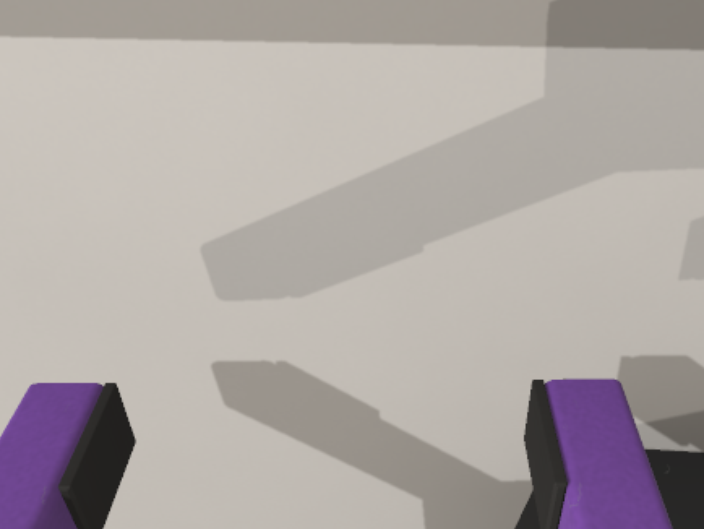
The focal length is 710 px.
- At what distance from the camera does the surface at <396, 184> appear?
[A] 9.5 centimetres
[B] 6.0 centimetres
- A
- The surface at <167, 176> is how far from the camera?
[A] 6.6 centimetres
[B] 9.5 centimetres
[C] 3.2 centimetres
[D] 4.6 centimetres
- B
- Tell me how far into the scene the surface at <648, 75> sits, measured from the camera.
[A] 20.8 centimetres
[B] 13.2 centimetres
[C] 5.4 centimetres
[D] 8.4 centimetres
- D
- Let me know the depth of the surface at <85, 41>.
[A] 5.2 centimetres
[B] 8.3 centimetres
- B
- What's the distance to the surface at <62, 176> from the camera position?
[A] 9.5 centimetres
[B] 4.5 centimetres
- A
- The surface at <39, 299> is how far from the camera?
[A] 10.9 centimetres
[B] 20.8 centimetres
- A
